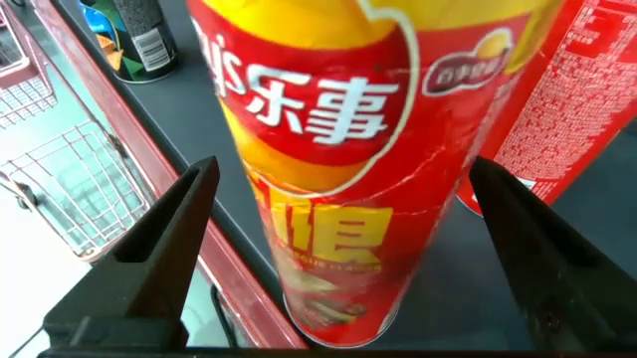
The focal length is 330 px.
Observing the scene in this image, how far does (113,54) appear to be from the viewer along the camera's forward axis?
0.944 feet

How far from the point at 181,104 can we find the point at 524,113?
258 millimetres

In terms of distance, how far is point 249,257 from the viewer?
0.205 metres

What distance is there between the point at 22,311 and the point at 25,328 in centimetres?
6.3

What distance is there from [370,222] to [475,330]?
0.139 metres

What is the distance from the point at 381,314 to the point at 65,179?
163.7cm

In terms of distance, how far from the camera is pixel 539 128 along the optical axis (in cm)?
15.8

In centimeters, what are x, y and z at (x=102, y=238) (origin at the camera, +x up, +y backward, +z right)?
(-22.2, -117.6, -77.8)

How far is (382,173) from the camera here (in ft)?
0.211

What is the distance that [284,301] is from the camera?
0.186m

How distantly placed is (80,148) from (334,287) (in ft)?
5.652

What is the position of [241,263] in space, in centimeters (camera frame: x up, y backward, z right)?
(-5.3, -19.9, -4.7)

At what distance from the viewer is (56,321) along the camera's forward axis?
62 millimetres

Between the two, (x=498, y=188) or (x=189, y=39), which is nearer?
(x=498, y=188)

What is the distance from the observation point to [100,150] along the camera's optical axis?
4.674 ft

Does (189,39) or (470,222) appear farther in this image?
(189,39)

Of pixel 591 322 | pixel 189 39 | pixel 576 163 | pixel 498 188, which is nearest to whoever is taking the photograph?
pixel 591 322

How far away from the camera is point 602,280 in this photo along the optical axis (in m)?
0.070

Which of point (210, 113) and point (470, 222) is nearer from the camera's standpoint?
point (470, 222)

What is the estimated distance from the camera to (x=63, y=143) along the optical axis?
4.813 feet

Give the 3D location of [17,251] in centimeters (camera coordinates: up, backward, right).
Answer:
(-27.7, -121.1, -111.4)

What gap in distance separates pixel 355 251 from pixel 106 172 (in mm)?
1560

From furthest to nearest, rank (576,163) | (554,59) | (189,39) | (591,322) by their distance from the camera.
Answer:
(189,39) > (576,163) > (554,59) > (591,322)
